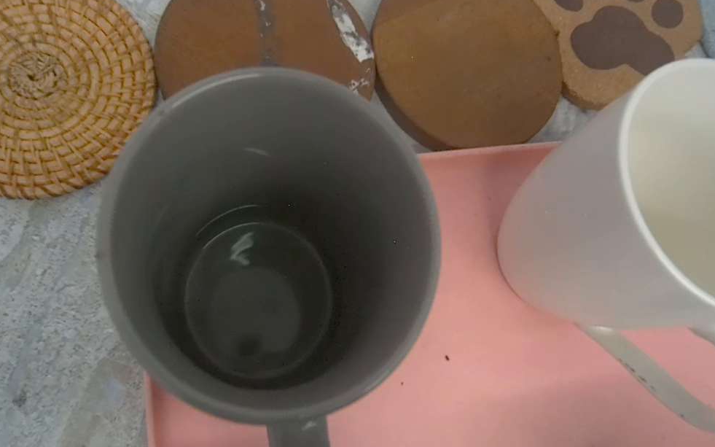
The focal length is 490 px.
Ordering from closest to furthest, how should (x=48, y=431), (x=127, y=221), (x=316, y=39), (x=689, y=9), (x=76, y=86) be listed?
(x=127, y=221), (x=48, y=431), (x=76, y=86), (x=316, y=39), (x=689, y=9)

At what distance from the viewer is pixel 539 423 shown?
23.7 cm

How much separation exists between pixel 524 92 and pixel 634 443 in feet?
0.569

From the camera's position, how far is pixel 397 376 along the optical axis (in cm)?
22.7

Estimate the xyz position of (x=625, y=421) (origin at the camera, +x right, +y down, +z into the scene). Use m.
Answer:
(0.129, 0.090, 0.248)

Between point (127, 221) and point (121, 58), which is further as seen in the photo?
point (121, 58)

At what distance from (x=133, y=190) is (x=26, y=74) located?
155mm

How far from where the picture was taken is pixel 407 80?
0.258m

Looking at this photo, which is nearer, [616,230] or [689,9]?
[616,230]

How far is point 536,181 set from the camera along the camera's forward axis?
0.691ft

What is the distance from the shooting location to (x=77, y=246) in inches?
8.29

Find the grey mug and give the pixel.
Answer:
[268, 236]

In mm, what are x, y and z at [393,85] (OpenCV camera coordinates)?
(17, -66, 256)

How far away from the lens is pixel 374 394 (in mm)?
222

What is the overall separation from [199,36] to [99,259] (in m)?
0.164

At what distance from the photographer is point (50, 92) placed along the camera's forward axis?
8.65 inches

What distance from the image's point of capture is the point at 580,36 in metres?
0.300

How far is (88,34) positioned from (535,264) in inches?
9.04
